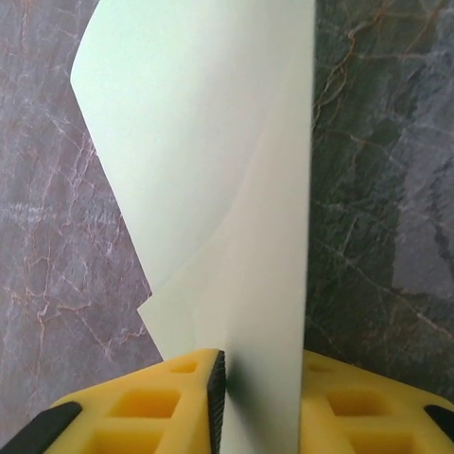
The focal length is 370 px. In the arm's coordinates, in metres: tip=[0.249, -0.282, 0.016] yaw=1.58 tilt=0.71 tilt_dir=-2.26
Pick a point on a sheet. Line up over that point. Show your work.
Sheet: pixel (214, 169)
Where the gripper would land: (254, 364)
Error right in the picture ≈ -0.017 m
Error up in the picture ≈ 0.051 m
Picture right, in the arm's axes = (cos(yaw), sin(yaw)) = (cos(1.58), sin(1.58)) = (-0.009, 1.000)
Picture up, in the arm's axes = (-sin(yaw), cos(yaw)) = (-1.000, -0.009)
Move = error right × picture right + error up × picture up = -0.017 × (-0.009, 1.000) + 0.051 × (-1.000, -0.009) = (-0.051, -0.017) m
Target = tip + move = (0.249, -0.282) + (-0.051, -0.017) = (0.198, -0.299) m
Distance to move = √((-0.051)² + (-0.017)²) = 0.054 m
Lined up before moving (within 0.02 m)? 0.054 ≥ 0.02, so no
